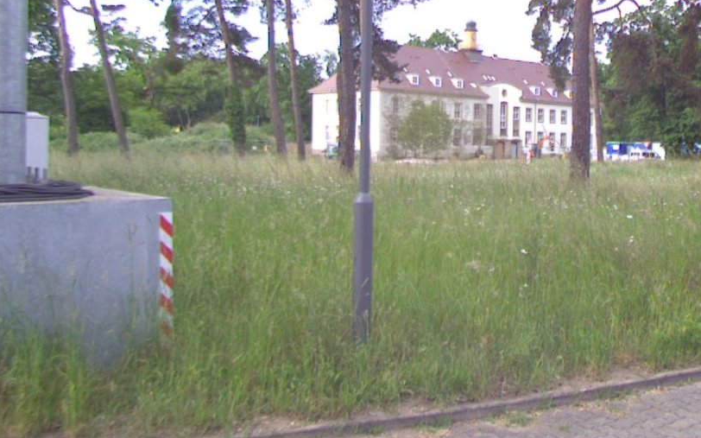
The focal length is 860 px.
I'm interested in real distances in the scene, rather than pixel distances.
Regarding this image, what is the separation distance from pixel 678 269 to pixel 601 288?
24.3 inches

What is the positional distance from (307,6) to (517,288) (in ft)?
172

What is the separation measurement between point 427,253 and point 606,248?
144cm

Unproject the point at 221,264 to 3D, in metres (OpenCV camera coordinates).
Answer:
(-0.90, 0.31, 6.45)

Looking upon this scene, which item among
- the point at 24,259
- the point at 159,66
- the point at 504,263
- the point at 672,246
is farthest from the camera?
the point at 159,66

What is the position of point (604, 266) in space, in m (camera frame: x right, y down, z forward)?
(1.77, 0.33, 5.81)

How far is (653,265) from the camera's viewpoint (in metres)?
6.39

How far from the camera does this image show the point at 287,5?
2037 inches

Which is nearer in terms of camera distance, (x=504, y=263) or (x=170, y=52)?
(x=504, y=263)

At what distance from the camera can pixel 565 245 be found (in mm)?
6430

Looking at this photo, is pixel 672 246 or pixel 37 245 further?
pixel 672 246

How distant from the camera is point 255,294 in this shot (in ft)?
20.5

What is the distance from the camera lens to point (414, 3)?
56.1 m

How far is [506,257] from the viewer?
6263 mm

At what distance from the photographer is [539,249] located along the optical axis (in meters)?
6.62

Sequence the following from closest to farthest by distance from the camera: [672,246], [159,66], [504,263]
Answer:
[504,263] < [672,246] < [159,66]

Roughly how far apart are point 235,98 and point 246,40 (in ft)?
17.8

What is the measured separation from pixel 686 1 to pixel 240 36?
137ft

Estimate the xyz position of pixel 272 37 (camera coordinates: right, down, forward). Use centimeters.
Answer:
(-389, -903, 4487)

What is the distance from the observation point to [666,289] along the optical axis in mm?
6174

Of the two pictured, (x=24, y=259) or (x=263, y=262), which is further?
(x=263, y=262)

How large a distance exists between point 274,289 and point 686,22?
1664cm

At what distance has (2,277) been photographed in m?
4.47
